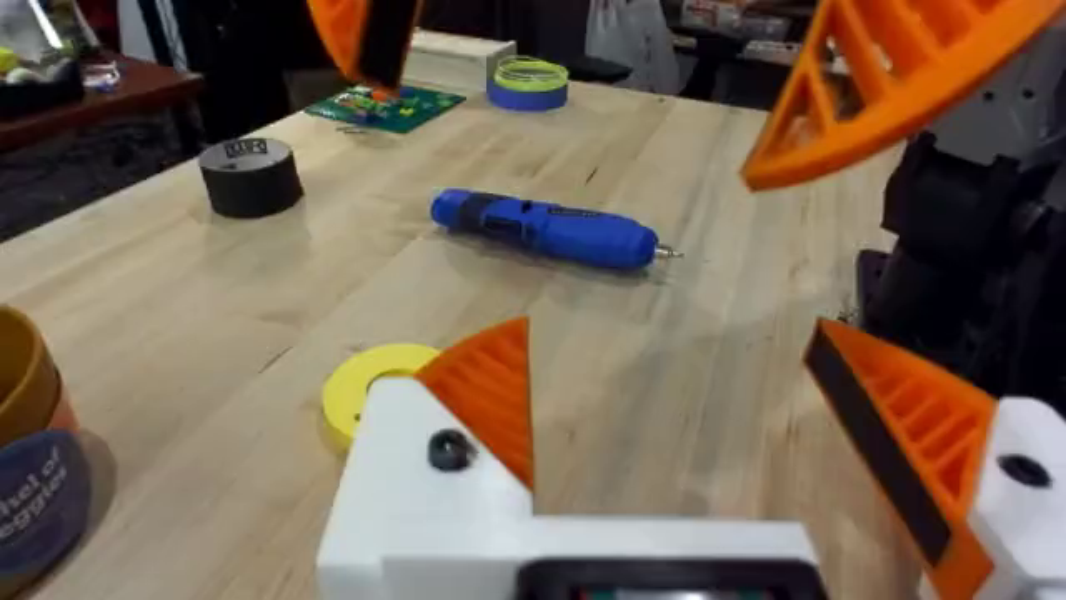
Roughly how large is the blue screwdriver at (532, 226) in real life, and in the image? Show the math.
Real size: about 23.3 cm
Edges: (432, 209), (682, 253)
Size in pixels = sqrt((682 - 432)^2 + (253 - 209)^2) = 254 px
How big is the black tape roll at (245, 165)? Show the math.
Real size: about 8.2 cm
Edges: (207, 188), (294, 165)
Size in pixels = sqrt((294 - 207)^2 + (188 - 165)^2) = 90 px
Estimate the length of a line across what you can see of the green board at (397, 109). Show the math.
Real size: about 19.3 cm
Edges: (309, 107), (447, 111)
Size in pixels = sqrt((447 - 309)^2 + (111 - 107)^2) = 138 px
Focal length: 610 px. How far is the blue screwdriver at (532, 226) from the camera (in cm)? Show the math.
Depth = focal length * real size / size in pixels = 610 * 23.3 / 254 = 56.0 cm
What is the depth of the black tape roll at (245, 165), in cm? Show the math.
Depth = focal length * real size / size in pixels = 610 * 8.2 / 90 = 55.6 cm
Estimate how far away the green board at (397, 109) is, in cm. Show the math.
Depth = focal length * real size / size in pixels = 610 * 19.3 / 138 = 85.3 cm
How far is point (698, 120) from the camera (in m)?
0.86
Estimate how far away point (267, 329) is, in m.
0.46
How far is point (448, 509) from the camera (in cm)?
11.7
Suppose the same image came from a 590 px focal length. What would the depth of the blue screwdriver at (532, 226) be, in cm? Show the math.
Depth = focal length * real size / size in pixels = 590 * 23.3 / 254 = 54.1 cm
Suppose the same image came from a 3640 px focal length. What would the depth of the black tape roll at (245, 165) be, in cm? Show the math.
Depth = focal length * real size / size in pixels = 3640 * 8.2 / 90 = 331.6 cm
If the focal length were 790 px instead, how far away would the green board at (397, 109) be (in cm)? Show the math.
Depth = focal length * real size / size in pixels = 790 * 19.3 / 138 = 110.5 cm
